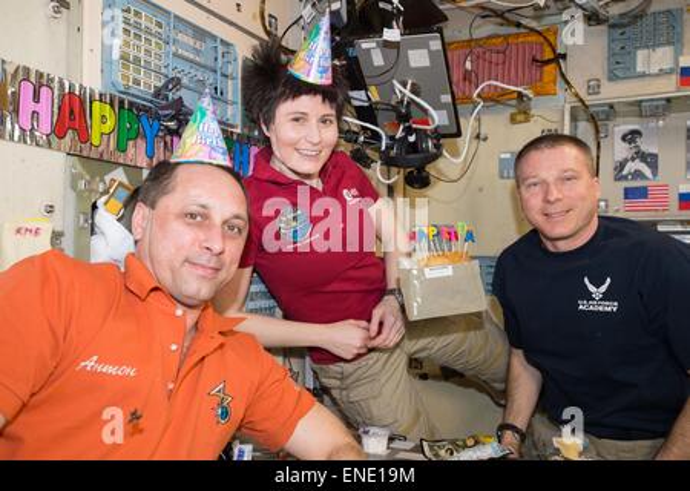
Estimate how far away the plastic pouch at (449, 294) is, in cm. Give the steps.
Endpoints: (402, 295), (483, 284)
Physical span ≈ 28.0 cm
Span in pixels = √((483 - 402)² + (295 - 284)²) = 82 px
Focal length ≈ 580 px
Distance from the camera = focal length × physical span / span in pixels = 580 × 28.0 / 82 = 198.0 cm
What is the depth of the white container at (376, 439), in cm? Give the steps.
Endpoints: (359, 434), (390, 434)
Physical span ≈ 10.2 cm
Span in pixels = 390 - 359 = 31 px
Distance from the camera = focal length × physical span / span in pixels = 580 × 10.2 / 31 = 190.8 cm
